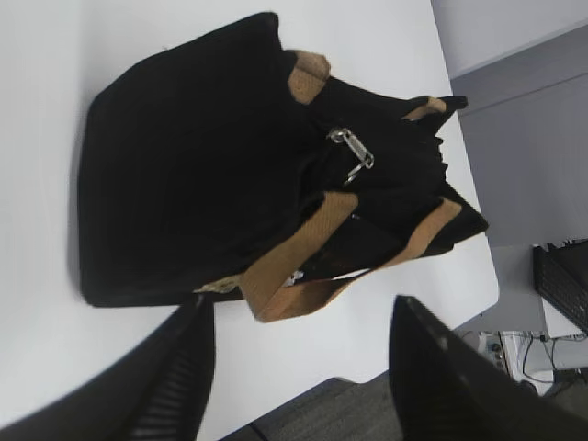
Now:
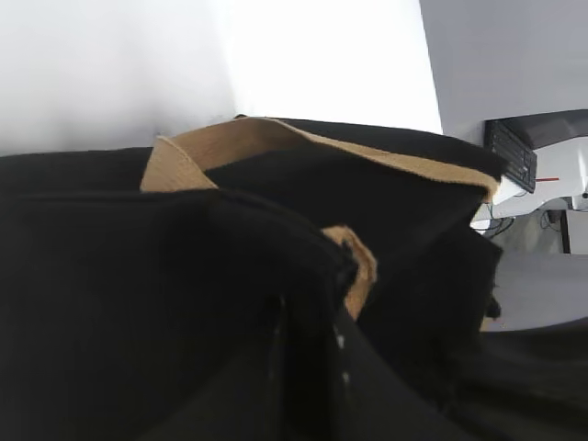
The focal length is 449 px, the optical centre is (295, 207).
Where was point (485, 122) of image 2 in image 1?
[533, 249]
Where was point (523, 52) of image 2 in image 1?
[560, 182]
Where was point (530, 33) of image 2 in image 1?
[564, 165]
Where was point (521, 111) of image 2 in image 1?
[565, 236]
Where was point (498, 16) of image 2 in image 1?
[535, 151]
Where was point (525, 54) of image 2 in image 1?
[562, 183]
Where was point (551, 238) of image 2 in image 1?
out of view
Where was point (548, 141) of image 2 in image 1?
out of view
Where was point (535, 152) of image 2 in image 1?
out of view
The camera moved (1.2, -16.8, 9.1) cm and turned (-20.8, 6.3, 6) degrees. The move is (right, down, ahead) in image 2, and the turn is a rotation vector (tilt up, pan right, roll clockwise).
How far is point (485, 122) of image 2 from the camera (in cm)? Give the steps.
In image 1: (533, 249)
Lens distortion: small
Without the rotation = (533, 249) rotated by (20.8, -6.3, -6) degrees = (476, 62)
Disparity in y = 62 - 122 = -60 px
Pixels from centre = 62 - 207 = -145 px
Depth = (focal length * move down - pixels from centre * move ahead) / disparity = (449 * (-16.8) - (-145) * 9.1) / (-60) = (-7543.2 - (-1319.5)) / (-60) = -6223.7 / (-60) = 103.7 cm
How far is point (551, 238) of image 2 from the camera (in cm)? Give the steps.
In image 1: out of view, so can't triangulate
Estimated depth: about 215.2 cm
